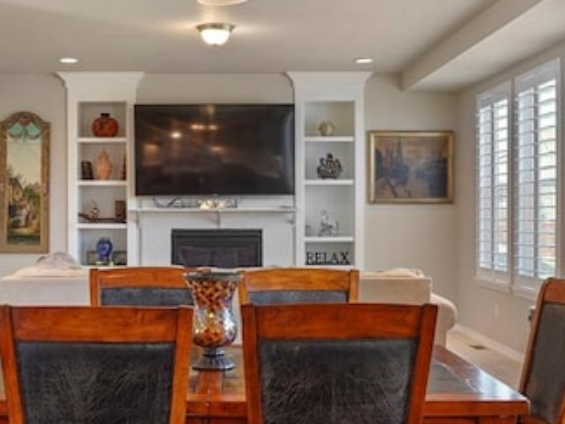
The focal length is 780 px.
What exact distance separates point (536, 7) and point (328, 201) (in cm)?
390

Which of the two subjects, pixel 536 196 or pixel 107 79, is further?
pixel 107 79

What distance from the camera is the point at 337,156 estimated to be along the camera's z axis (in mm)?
8488

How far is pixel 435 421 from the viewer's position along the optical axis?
6.43 feet

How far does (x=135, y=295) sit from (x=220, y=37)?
3.11 metres

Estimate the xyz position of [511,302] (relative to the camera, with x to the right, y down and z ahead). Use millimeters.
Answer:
(1964, 782, 6865)

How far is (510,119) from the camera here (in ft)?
22.6

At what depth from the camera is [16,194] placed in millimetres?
7966

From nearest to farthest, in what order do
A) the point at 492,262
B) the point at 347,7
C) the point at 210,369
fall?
1. the point at 210,369
2. the point at 347,7
3. the point at 492,262

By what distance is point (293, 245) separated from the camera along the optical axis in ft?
26.7

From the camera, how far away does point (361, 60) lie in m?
7.57

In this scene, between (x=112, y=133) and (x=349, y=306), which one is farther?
(x=112, y=133)

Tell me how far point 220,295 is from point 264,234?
19.1 feet

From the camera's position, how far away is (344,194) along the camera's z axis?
8.47 metres

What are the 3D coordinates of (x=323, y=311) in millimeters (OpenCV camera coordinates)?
(90, 223, 1756)

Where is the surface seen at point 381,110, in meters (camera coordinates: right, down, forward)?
(1.04, -1.07, 8.39)

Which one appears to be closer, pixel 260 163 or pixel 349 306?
pixel 349 306

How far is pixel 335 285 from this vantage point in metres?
3.07

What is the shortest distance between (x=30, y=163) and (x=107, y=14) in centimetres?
291

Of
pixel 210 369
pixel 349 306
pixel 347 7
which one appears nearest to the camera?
pixel 349 306

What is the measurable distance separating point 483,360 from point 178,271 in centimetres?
424

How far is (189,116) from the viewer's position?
25.9 ft

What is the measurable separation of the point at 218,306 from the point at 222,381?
242 millimetres
